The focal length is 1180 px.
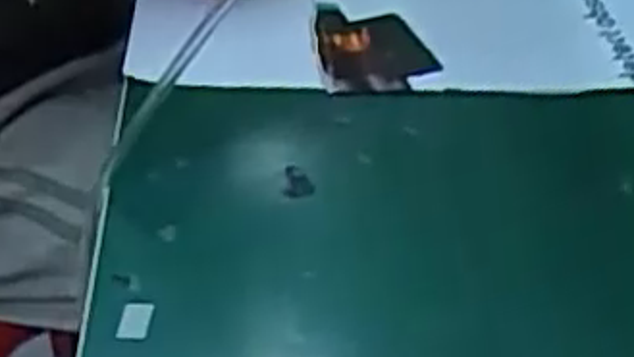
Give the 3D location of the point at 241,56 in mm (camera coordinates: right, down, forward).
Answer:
(-41, -66, 648)

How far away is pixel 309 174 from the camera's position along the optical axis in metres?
0.59

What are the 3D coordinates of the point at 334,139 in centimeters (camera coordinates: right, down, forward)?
(0.9, -2.0, 61.6)

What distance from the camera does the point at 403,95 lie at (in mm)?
642

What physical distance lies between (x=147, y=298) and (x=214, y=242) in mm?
48

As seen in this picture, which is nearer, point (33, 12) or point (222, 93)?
point (222, 93)

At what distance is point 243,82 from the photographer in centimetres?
65.1

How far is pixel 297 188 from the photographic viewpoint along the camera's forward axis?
0.57 metres

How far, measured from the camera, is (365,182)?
59.7 cm

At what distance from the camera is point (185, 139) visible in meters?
0.60

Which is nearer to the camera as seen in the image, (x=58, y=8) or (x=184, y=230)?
(x=184, y=230)

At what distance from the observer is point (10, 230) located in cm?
78.1

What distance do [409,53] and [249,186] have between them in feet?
0.51

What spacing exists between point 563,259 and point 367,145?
11.8 centimetres

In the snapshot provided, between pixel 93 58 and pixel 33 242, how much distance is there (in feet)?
0.49

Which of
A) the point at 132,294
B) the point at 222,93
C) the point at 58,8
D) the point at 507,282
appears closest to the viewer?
the point at 132,294

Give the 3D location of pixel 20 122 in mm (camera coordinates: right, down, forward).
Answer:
(-199, -37, 803)

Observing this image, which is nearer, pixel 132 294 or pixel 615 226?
pixel 132 294

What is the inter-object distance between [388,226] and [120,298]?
0.14 metres

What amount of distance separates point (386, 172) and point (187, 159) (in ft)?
0.33

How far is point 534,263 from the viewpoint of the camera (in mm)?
572

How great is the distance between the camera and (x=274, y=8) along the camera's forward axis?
0.68 m

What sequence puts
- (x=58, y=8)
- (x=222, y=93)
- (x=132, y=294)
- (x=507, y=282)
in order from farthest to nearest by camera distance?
(x=58, y=8) → (x=222, y=93) → (x=507, y=282) → (x=132, y=294)
